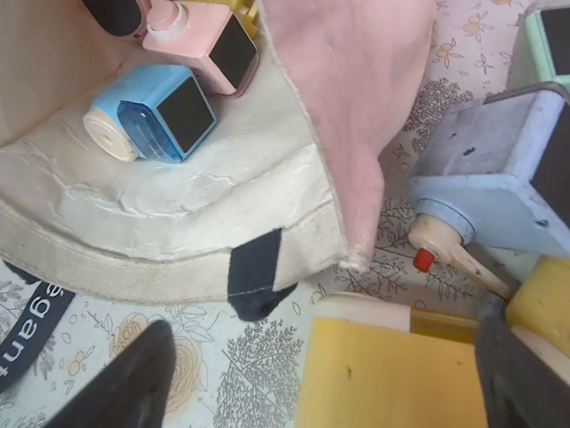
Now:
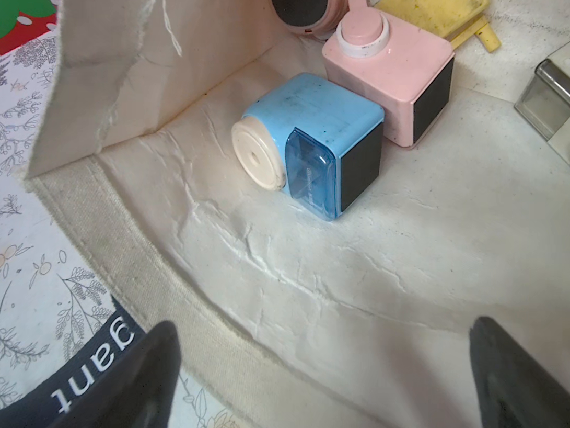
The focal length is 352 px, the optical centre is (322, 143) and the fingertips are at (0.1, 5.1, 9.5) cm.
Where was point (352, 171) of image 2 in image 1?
[178, 117]
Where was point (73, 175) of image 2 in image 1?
out of view
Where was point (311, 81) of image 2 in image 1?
[137, 69]
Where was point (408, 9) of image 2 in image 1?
out of view
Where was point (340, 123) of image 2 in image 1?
[152, 85]
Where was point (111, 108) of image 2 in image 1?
out of view
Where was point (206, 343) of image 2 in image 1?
[91, 271]
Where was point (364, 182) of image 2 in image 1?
[200, 127]
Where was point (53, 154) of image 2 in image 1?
out of view
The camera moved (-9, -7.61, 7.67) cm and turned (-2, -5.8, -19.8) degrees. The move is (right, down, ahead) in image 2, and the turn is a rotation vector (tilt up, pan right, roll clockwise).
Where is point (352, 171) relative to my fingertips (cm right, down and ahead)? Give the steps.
Match in image 1: (178, 117)
Lens distortion: small
With the camera's turn undone = (178, 117) rotated by (2, 5.8, 19.8) degrees = (235, 66)
Shift in x = 235 - 352 = -117 px
Pixels from centre = 235 - 322 = -87 px
Depth = (focal length * move right - pixels from centre * move ahead) / shift = (352 * (-9) - (-87) * 7.67) / (-117) = (-3168 - (-667.29)) / (-117) = -2500.71 / (-117) = 21.4 cm
Right of the camera = (x - centre x) * depth / focal length = (352 - 322) * 21.4 / 352 = 1.8 cm
Down from the camera = (y - centre y) * depth / focal length = (171 - 143) * 21.4 / 352 = 1.7 cm
From the fingertips = (right, down, depth) - fingertips = (1.8, 1.7, 21.4) - (0.1, 5.1, 9.5) = (1.7, -3.4, 11.9) cm
If I closed now, would that point be between the fingertips? no
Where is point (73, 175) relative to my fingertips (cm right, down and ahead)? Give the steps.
Match in image 1: out of view, so can't triangulate
Estimated depth ≈ 16.4 cm
Right of the camera = (x - centre x) * depth / focal length = (73 - 322) * 16.4 / 352 = -11.6 cm
Down from the camera = (y - centre y) * depth / focal length = (175 - 143) * 16.4 / 352 = 1.5 cm
From the fingertips = (right, down, depth) - fingertips = (-11.6, 1.5, 16.4) - (0.1, 5.1, 9.5) = (-11.7, -3.6, 6.9) cm
If I closed now, would that point be between the fingertips? no
